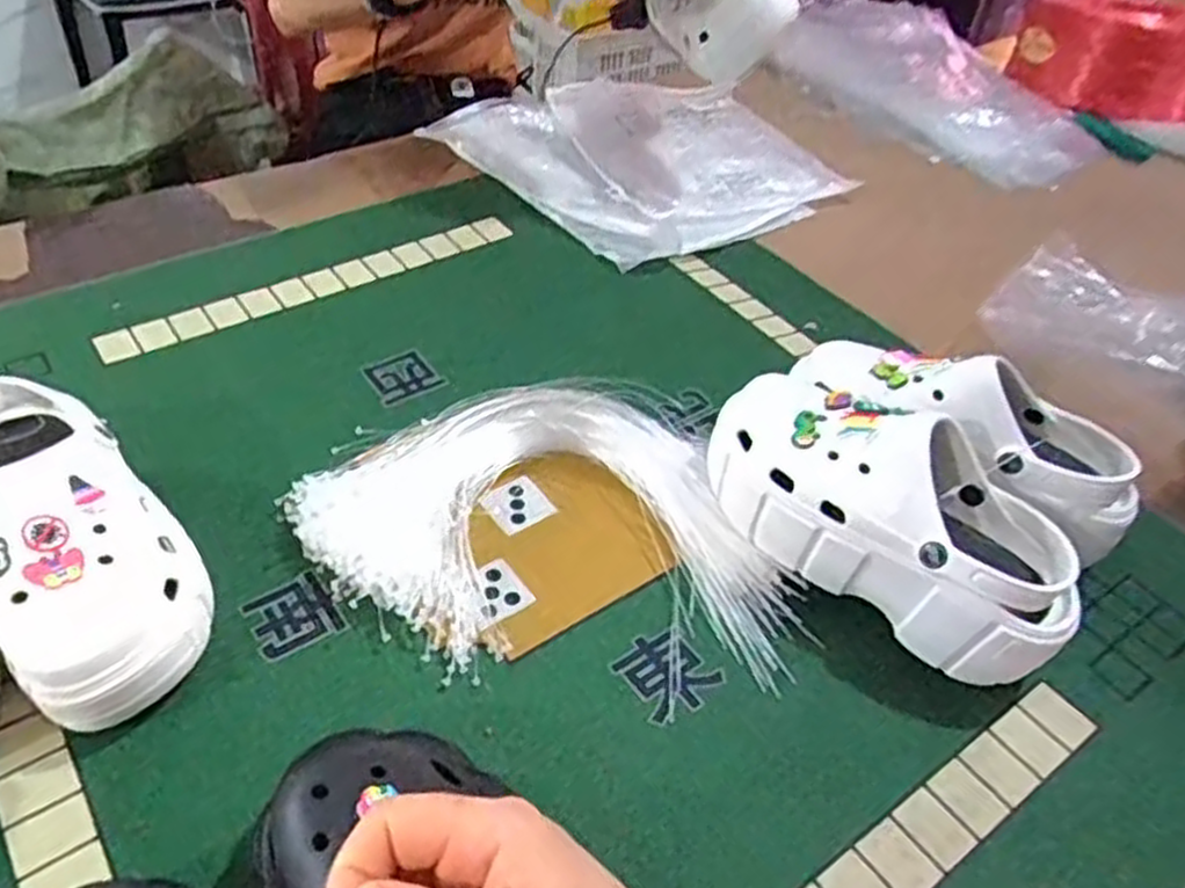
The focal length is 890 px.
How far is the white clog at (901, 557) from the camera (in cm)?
58.6
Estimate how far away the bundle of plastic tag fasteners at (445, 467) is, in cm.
62.0
